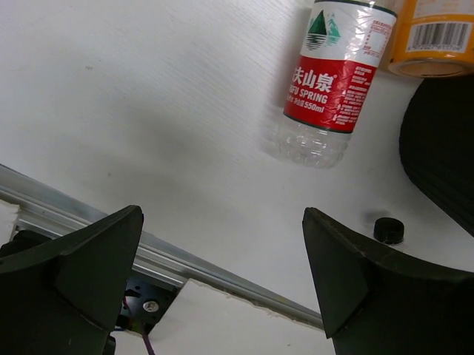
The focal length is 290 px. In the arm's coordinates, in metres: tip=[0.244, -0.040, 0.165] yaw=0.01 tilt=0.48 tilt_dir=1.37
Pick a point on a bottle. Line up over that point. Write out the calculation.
Bottle: pixel (348, 35)
Going straight down, the gripper lands at: (210, 134)
Gap right in the image ≈ 0.098 m
Gap up in the image ≈ 0.088 m
Image right, in the arm's axes = (cos(yaw), sin(yaw)) = (cos(0.01), sin(0.01)) = (1.000, 0.010)
Image up, in the arm's axes = (-sin(yaw), cos(yaw)) = (-0.010, 1.000)
Move = gap right × image right + gap up × image up = 0.098 × (1.000, 0.010) + 0.088 × (-0.010, 1.000) = (0.097, 0.089) m
Target = tip + move = (0.244, -0.040) + (0.097, 0.089) = (0.341, 0.049) m
Distance to move = √(0.097² + 0.089²) = 0.132 m
Lined up already (within 0.02 m)? 0.132 ≥ 0.02, so no
